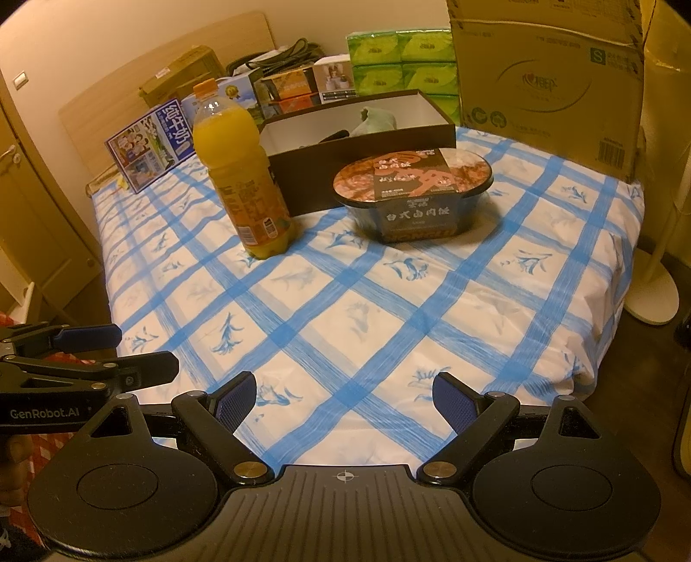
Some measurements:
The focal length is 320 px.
**Question:** Which is farther away in this picture, the spot at pixel x=350, y=364 or the spot at pixel x=175, y=364?
**Answer:** The spot at pixel x=350, y=364

**Question:** Give the depth of the spot at pixel x=593, y=142 relative to the camera. I need it in mm.
**Answer:** Approximately 420 millimetres

**Question:** Compute the depth difference, the spot at pixel x=543, y=117 minus the spot at pixel x=381, y=341. I need it in mm.
**Answer:** Approximately 131 millimetres

**Question:** The spot at pixel x=614, y=242 is less than 200 millimetres from camera, true? Write 1 for yes and 0 for no.
**Answer:** 0

**Question:** From this vantage point, how far off is the spot at pixel x=620, y=303, in mm?
**Answer:** Approximately 357 millimetres

**Question:** How much distance lies between the spot at pixel x=620, y=303 and the spot at pixel x=175, y=364, point to point, in mm?
**Answer:** Approximately 550 millimetres

